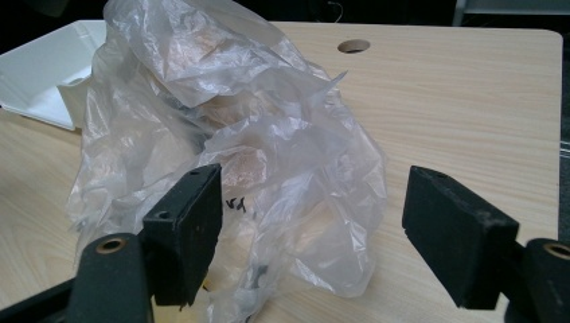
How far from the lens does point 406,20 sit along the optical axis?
154.3cm

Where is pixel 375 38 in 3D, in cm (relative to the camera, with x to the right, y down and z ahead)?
(14.2, -19.2, 45.4)

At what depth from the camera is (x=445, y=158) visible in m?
0.260

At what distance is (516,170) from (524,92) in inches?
4.63

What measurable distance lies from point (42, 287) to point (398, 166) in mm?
323

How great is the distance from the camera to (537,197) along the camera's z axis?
217 millimetres

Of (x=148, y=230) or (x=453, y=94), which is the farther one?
(x=453, y=94)

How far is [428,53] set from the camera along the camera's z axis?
392mm

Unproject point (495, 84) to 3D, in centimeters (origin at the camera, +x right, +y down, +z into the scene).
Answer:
(23.2, -8.5, 31.9)

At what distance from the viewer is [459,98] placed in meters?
0.313

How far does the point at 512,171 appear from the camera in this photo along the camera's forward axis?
0.236 m

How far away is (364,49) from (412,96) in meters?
0.169

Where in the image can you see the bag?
[235, 135]

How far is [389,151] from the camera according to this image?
0.278 meters

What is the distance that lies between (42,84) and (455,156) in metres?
0.696

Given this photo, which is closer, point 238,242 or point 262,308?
point 262,308

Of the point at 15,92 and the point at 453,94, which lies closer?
the point at 453,94

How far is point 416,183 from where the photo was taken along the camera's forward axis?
0.302 ft
